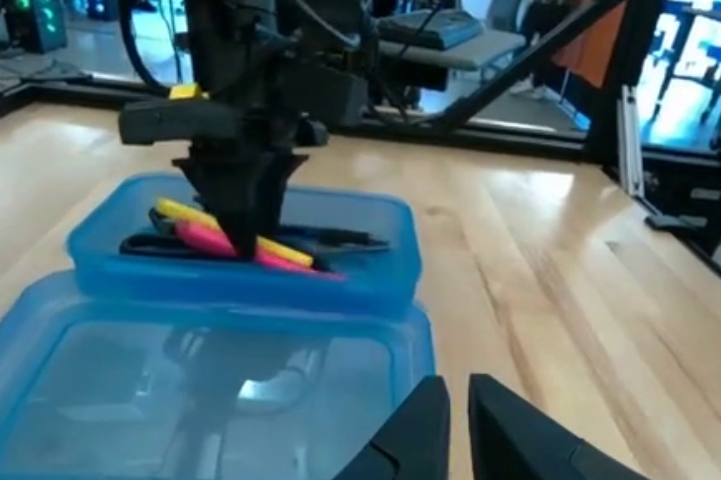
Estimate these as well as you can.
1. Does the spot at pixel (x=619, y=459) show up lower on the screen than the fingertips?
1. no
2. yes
2.
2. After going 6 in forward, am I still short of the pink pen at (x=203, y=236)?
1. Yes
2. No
1.
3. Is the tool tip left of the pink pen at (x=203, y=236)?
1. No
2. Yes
1.
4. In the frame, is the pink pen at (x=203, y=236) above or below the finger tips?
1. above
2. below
1.
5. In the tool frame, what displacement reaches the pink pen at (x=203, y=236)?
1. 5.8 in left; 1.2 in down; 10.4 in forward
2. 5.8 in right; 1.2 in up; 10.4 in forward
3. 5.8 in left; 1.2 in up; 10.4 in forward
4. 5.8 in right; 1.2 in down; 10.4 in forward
1.
